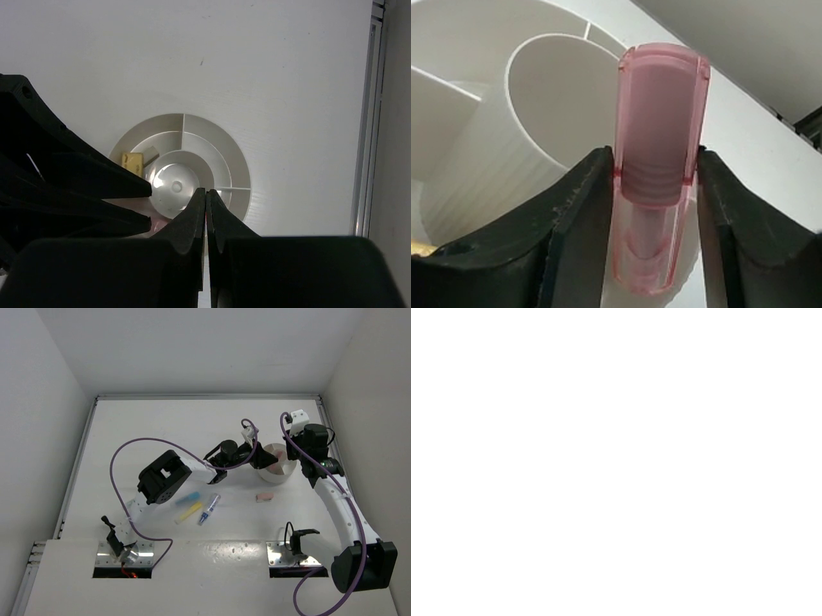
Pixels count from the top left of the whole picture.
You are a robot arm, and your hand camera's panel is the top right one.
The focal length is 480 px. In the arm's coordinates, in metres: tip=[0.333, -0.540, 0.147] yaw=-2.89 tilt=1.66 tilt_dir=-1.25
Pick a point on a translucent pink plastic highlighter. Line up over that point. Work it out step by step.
Translucent pink plastic highlighter: at (660, 116)
Going straight down, the gripper lands at: (652, 162)
Gap right in the picture ≈ -0.007 m
Gap up in the picture ≈ 0.003 m
Picture right, in the arm's axes = (cos(yaw), sin(yaw)) = (cos(-2.89), sin(-2.89)) = (-0.969, -0.249)
Picture up, in the arm's axes = (-sin(yaw), cos(yaw)) = (0.249, -0.969)
Move = gap right × picture right + gap up × picture up = -0.007 × (-0.969, -0.249) + 0.003 × (0.249, -0.969) = (0.008, -0.001) m
Target = tip + move = (0.333, -0.540) + (0.008, -0.001) = (0.341, -0.541) m
Distance to move = √(0.008² + (-0.001)²) = 0.008 m
Lined up already (within 0.02 m)? 0.008 < 0.02, so yes
